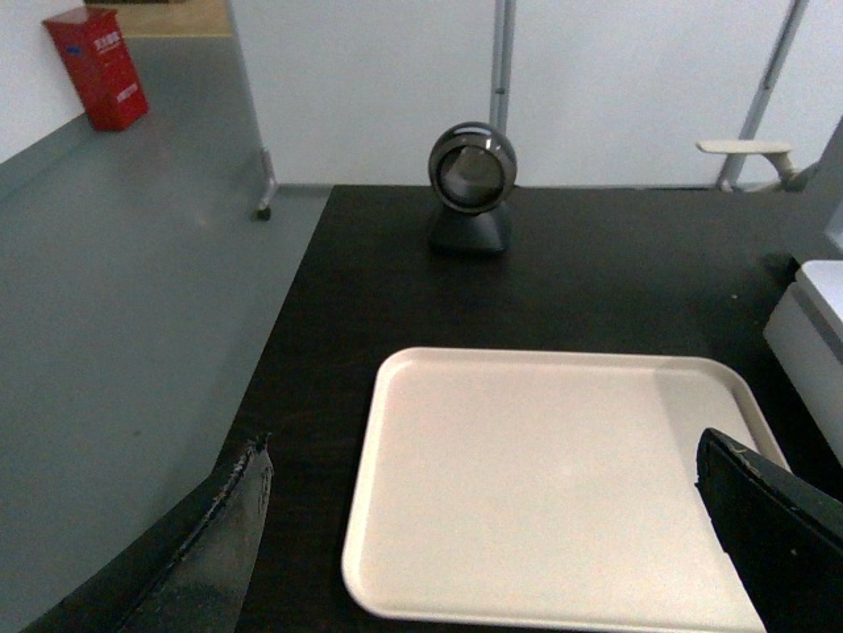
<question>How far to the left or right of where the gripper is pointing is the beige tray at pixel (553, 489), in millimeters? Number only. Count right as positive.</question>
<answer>+78</answer>
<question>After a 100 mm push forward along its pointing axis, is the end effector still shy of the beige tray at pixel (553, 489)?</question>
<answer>Yes.</answer>
